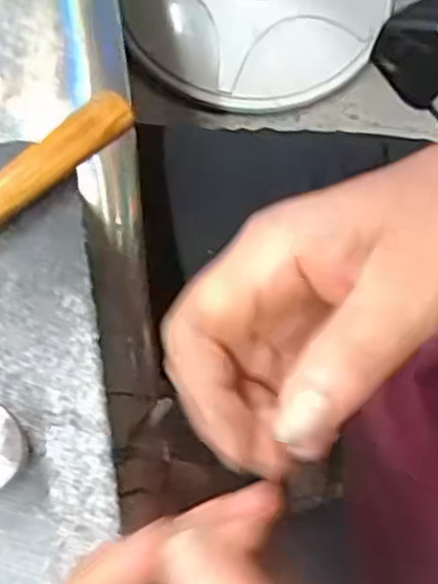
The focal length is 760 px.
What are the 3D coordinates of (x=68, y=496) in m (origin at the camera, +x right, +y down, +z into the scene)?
(-0.054, 0.073, 0.263)

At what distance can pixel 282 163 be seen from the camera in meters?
0.537

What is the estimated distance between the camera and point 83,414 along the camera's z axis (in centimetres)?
27.3

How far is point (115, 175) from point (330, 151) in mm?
215

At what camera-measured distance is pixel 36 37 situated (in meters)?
0.395

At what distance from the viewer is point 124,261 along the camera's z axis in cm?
36.7

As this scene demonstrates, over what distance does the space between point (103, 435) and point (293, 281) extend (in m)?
0.093

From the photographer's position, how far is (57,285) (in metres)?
0.286

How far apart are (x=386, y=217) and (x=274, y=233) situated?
0.032 metres

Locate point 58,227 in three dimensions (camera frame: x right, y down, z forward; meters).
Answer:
(-0.064, -0.025, 0.293)

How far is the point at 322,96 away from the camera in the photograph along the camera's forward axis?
3.315 feet

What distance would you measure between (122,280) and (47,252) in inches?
3.14

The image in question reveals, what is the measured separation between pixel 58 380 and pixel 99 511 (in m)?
0.050

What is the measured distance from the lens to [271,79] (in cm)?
98.6

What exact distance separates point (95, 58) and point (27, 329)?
0.571 ft

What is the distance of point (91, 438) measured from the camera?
0.270 meters

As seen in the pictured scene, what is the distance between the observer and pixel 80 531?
0.259 meters

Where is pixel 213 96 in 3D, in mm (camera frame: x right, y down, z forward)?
(-12, -245, 982)
